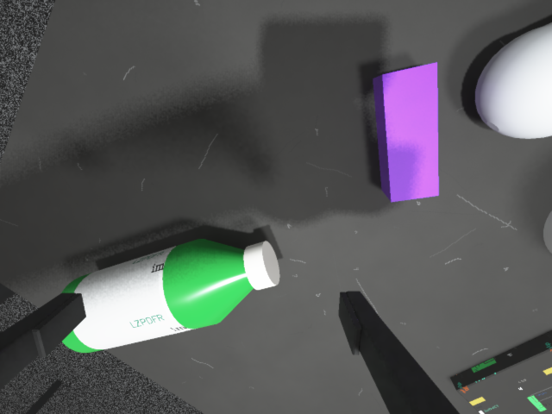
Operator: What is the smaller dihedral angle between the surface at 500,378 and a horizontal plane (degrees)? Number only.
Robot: 1
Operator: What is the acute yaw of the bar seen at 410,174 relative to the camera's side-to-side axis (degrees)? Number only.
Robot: 78
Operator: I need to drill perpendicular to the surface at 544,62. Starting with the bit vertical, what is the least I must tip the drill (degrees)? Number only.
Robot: 38
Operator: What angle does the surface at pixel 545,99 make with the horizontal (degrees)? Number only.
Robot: 31
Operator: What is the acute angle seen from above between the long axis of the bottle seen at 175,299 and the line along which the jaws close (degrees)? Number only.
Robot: 22
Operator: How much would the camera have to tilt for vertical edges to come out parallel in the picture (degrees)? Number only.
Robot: 68
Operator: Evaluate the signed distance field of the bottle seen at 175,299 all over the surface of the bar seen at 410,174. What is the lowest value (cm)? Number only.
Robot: 8.4
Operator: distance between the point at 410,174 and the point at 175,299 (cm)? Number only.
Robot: 15.9
